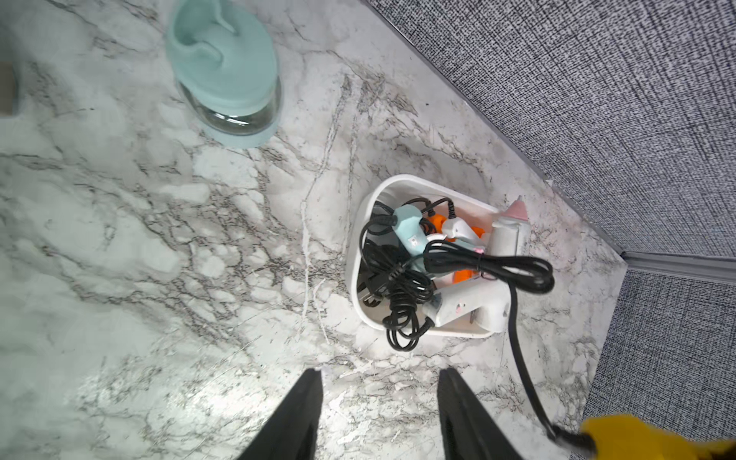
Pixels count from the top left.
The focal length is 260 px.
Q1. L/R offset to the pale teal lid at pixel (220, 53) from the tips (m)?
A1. 0.098m to the left

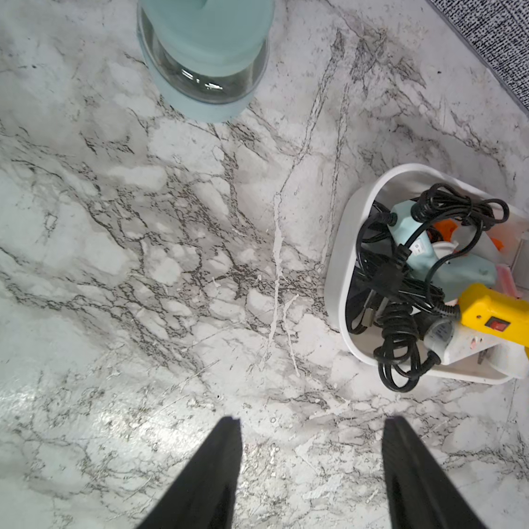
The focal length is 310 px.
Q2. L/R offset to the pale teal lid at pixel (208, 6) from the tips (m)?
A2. 0.048m to the left

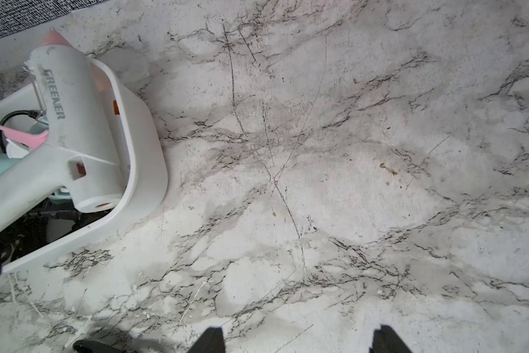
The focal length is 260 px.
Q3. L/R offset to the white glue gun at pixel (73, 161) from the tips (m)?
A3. 0.189m to the left

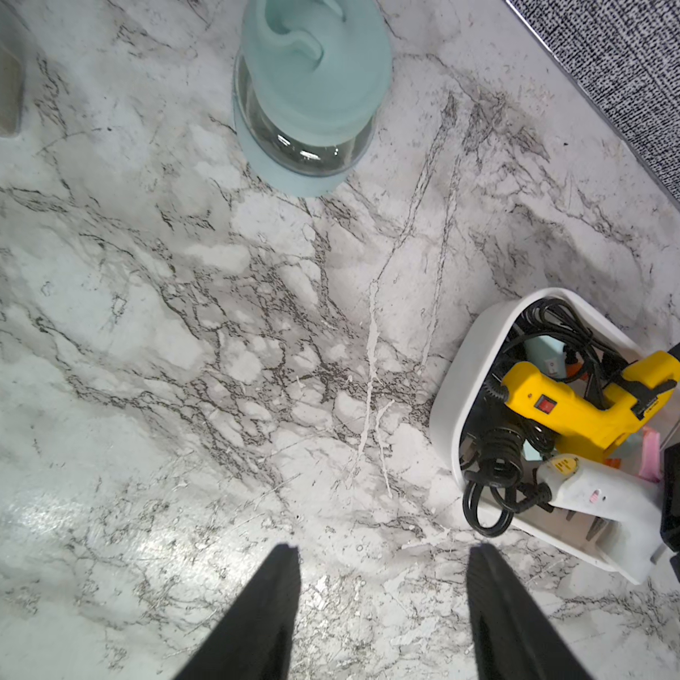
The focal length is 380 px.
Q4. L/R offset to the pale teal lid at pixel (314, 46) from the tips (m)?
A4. 0.026m to the left

